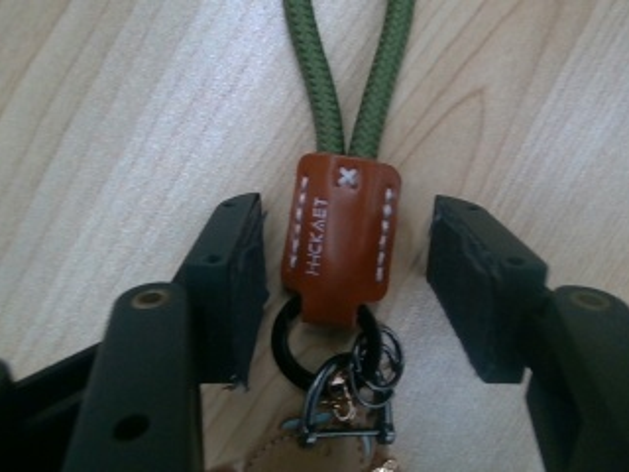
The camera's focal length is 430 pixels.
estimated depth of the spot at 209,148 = 10.8 cm
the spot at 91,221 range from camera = 10.8 cm
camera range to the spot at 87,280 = 10.8 cm
